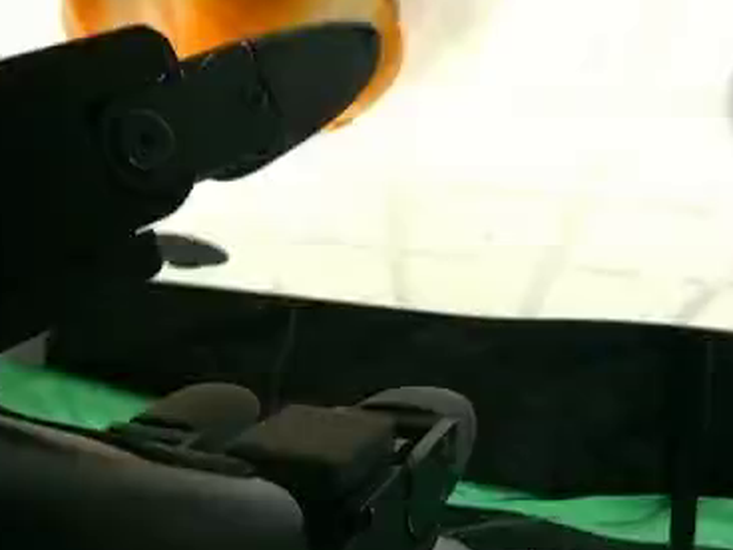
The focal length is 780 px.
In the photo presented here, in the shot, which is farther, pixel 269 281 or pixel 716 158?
pixel 269 281

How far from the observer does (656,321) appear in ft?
1.611

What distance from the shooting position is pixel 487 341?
2.801 feet

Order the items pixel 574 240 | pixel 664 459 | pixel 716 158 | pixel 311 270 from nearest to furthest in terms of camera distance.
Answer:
pixel 716 158
pixel 574 240
pixel 311 270
pixel 664 459

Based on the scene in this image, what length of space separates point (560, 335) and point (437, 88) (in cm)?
61.0

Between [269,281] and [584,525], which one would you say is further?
[584,525]

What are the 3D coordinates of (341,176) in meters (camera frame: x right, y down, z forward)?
(-0.012, -0.044, 0.356)

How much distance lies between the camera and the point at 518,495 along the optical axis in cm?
79.8

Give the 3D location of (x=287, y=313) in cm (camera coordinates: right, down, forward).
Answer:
(-8.8, 4.4, 86.4)

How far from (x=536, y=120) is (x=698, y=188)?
3.23 inches

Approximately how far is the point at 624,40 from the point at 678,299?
0.791ft

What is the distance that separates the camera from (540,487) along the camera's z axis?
2.611 feet

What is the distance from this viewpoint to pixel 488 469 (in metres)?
0.807

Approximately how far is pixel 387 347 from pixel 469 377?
94 millimetres

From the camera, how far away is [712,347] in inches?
32.97

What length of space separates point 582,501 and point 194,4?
0.704 metres

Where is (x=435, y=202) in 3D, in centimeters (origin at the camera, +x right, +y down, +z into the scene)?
(3.1, -3.3, 36.8)

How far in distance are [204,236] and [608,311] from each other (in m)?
0.247

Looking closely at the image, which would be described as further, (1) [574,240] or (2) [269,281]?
(2) [269,281]

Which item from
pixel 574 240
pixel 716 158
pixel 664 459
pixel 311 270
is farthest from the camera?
pixel 664 459

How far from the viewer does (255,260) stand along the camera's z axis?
47.7cm

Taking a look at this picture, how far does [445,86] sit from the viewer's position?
0.278 m

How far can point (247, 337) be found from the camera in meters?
0.855
